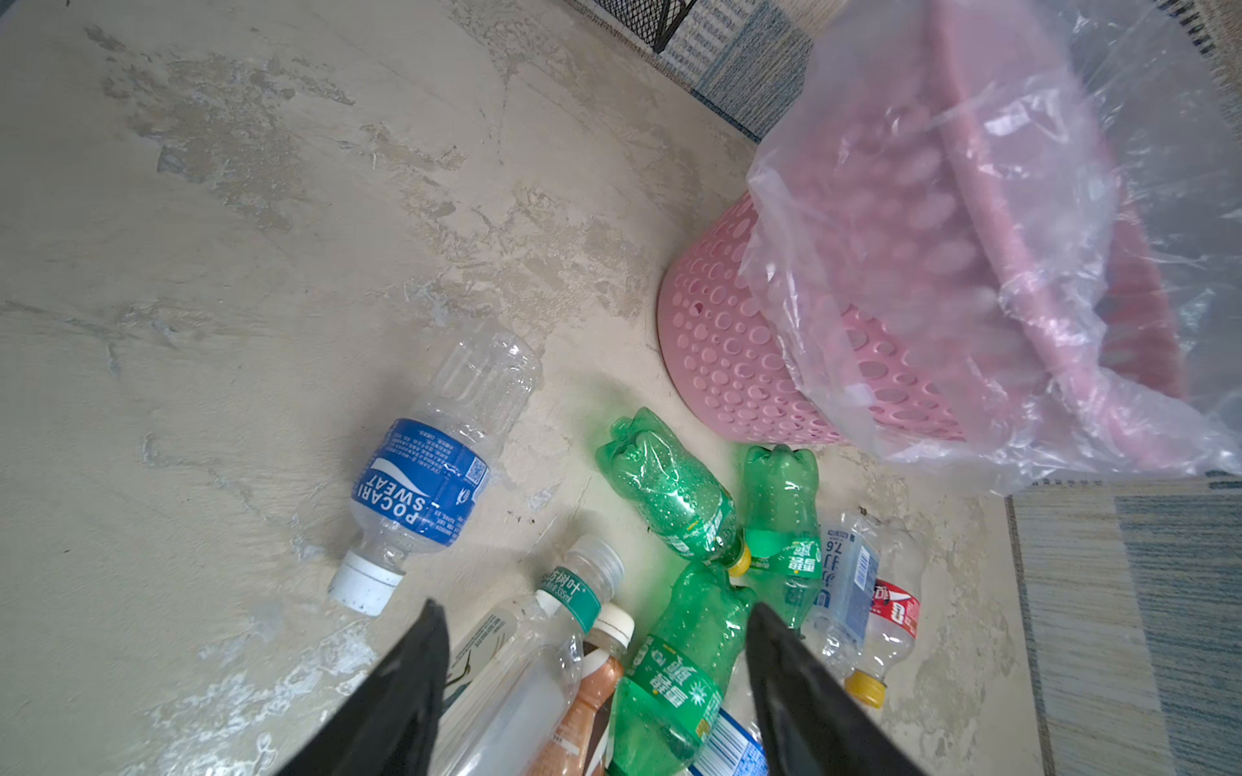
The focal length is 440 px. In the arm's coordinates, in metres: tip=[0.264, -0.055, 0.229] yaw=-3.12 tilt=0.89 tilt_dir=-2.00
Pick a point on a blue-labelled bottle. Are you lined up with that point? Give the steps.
Blue-labelled bottle: at (420, 483)
Where the gripper would land if it went straight down: (429, 558)
Offset right in the image ≈ -0.019 m
Offset up in the image ≈ 0.039 m
Image right, in the arm's axes = (cos(yaw), sin(yaw)) = (cos(-3.12), sin(-3.12)) = (-1.000, -0.022)
Image up, in the arm's axes = (-sin(yaw), cos(yaw)) = (0.022, -1.000)
Move = offset right × image right + offset up × image up = -0.019 × (-1.000, -0.022) + 0.039 × (0.022, -1.000) = (0.020, -0.039) m
Target = tip + move = (0.264, -0.055) + (0.020, -0.039) = (0.284, -0.094) m
Distance to move = √(0.020² + (-0.039)²) = 0.044 m
Lined up (within 0.02 m)? 0.044 ≥ 0.02, so no
